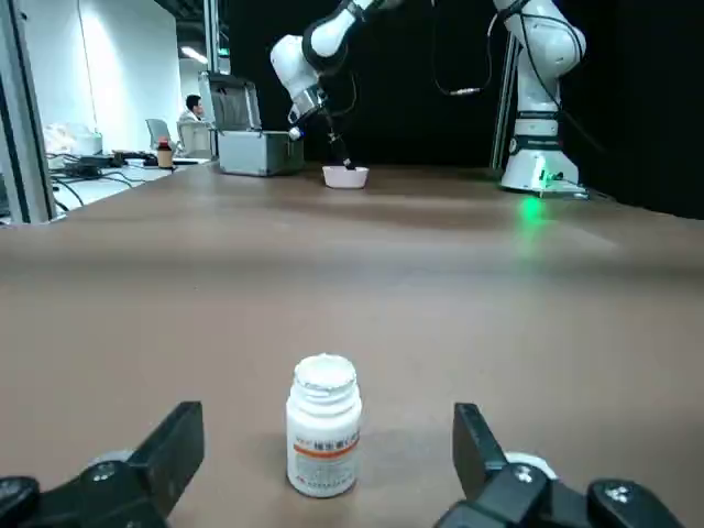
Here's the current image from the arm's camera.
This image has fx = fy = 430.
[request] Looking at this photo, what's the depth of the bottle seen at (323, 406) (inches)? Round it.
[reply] Around 7 in.
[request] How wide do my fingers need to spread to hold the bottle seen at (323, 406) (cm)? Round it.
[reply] 3 cm or so.
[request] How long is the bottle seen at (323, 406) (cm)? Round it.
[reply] around 6 cm
